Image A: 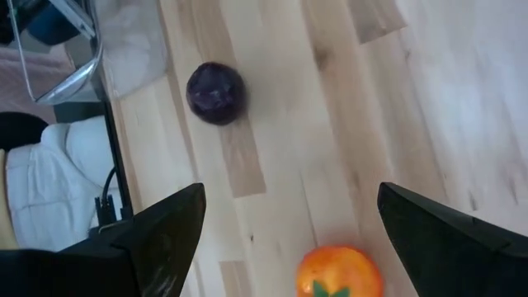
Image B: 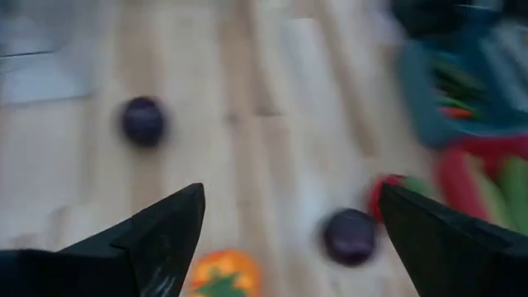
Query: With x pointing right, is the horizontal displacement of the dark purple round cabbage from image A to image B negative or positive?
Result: positive
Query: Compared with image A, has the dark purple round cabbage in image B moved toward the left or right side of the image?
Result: right
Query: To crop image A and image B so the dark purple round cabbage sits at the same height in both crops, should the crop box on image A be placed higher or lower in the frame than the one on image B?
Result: higher
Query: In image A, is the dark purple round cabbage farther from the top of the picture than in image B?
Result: no
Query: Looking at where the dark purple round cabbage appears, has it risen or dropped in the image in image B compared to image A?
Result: dropped
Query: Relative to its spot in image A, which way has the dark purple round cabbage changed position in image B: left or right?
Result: right
